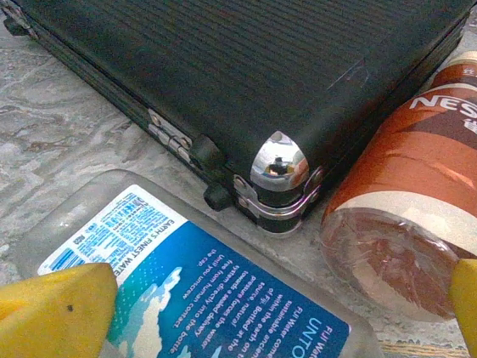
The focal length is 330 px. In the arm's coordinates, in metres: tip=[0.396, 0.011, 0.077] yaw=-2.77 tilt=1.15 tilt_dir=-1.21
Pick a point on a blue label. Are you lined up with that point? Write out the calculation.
Blue label: at (212, 291)
Going straight down, the gripper lands at: (280, 287)
Gap right in the picture: about -0.020 m
Gap up in the picture: about -0.002 m
Picture right, in the arm's axes = (cos(yaw), sin(yaw)) = (cos(-2.77), sin(-2.77)) = (-0.932, -0.363)
Picture up, in the arm's axes = (-sin(yaw), cos(yaw)) = (0.363, -0.932)
Move = gap right * picture right + gap up * picture up = -0.020 * (-0.932, -0.363) + (-0.002) * (0.363, -0.932) = (0.018, 0.009) m
Goal = tip + move = (0.396, 0.011) + (0.018, 0.009) = (0.414, 0.020) m
Distance to move = sqrt(0.018^2 + 0.009^2) = 0.02012 m
Lined up (within 0.02 m)? 0.02012 >= 0.02, so no
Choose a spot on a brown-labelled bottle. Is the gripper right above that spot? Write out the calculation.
Brown-labelled bottle: at (423, 196)
Going straight down, the gripper lands at: (280, 287)
Gap right in the picture: about 0.045 m
Gap up in the picture: about 0.023 m
Picture right, in the arm's axes = (cos(yaw), sin(yaw)) = (cos(-2.77), sin(-2.77)) = (-0.932, -0.363)
Picture up, in the arm's axes = (-sin(yaw), cos(yaw)) = (0.363, -0.932)
Move = gap right * picture right + gap up * picture up = 0.045 * (-0.932, -0.363) + 0.023 * (0.363, -0.932) = (-0.034, -0.038) m
Goal = tip + move = (0.396, 0.011) + (-0.034, -0.038) = (0.362, -0.027) m
Distance to move = sqrt((-0.034)^2 + (-0.038)^2) = 0.051 m
Lined up (within 0.02 m)? 0.051 >= 0.02, so no
